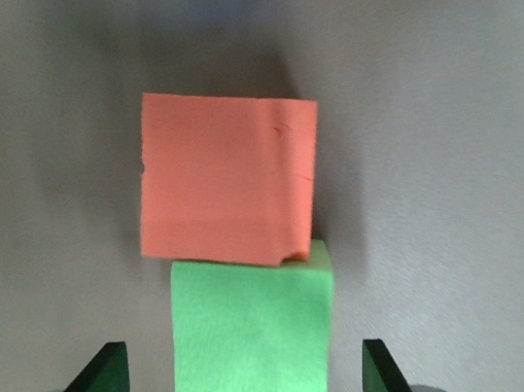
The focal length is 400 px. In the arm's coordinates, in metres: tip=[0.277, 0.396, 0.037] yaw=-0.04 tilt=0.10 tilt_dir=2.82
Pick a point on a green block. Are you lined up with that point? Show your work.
Green block: at (250, 343)
Where the gripper would land: (245, 345)
Gap right in the picture ≈ 0.005 m
Gap up in the picture ≈ 0.008 m
Picture right, in the arm's axes = (cos(yaw), sin(yaw)) = (cos(-0.04), sin(-0.04)) = (0.999, -0.040)
Picture up, in the arm's axes = (-sin(yaw), cos(yaw)) = (0.040, 0.999)
Move = gap right × picture right + gap up × picture up = 0.005 × (0.999, -0.040) + 0.008 × (0.040, 0.999) = (0.005, 0.008) m
Target = tip + move = (0.277, 0.396) + (0.005, 0.008) = (0.282, 0.404) m
Length of the move = √(0.005² + 0.008²) = 0.009 m
Lined up (within 0.02 m)? 0.009 < 0.02, so yes
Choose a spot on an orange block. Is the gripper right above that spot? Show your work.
Orange block: at (225, 178)
Where the gripper would land: (245, 345)
Gap right in the picture ≈ -0.003 m
Gap up in the picture ≈ 0.069 m
Picture right, in the arm's axes = (cos(yaw), sin(yaw)) = (cos(-0.04), sin(-0.04)) = (0.999, -0.040)
Picture up, in the arm's axes = (-sin(yaw), cos(yaw)) = (0.040, 0.999)
Move = gap right × picture right + gap up × picture up = -0.003 × (0.999, -0.040) + 0.069 × (0.040, 0.999) = (0.000, 0.069) m
Target = tip + move = (0.277, 0.396) + (0.000, 0.069) = (0.277, 0.465) m
Length of the move = √(0.000² + 0.069²) = 0.069 m
Lined up (within 0.02 m)? 0.069 ≥ 0.02, so no
